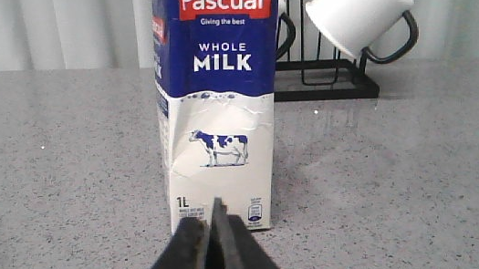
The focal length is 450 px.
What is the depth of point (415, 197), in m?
0.373
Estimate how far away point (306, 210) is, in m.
0.362
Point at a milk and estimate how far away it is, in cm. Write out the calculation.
Location: (216, 83)
Edge pixels: (156, 90), (273, 85)
Size in the image = √((273 - 156)² + (90 - 85)²) = 117 px
True size ≈ 7.7 cm
Depth = focal length × true size / size in the image = 450 × 7.7 / 117 = 29.6 cm
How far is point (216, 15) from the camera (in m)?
0.264
